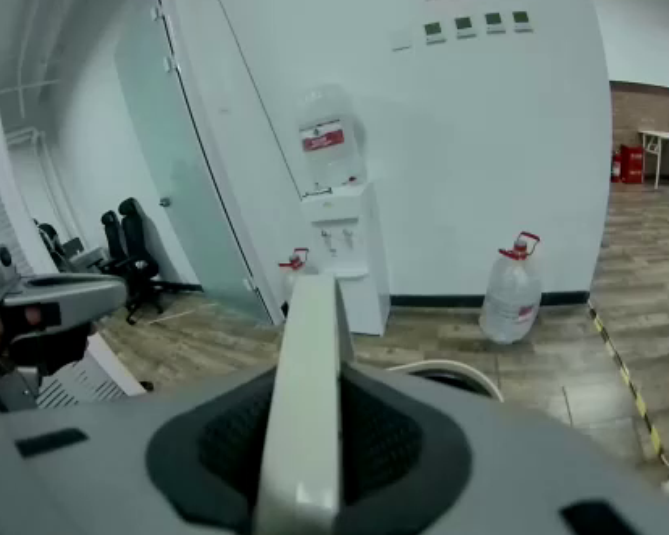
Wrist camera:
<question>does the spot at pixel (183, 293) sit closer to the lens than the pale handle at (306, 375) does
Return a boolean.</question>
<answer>false</answer>
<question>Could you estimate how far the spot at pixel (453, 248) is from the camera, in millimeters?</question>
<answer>1199 millimeters</answer>
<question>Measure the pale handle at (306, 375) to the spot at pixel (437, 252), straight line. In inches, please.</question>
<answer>50.8 inches</answer>
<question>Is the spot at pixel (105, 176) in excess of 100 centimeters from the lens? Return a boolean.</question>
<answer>true</answer>
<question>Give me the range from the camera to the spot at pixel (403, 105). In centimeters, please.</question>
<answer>92.2 centimeters</answer>
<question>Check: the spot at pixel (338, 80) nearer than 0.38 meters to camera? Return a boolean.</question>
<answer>false</answer>
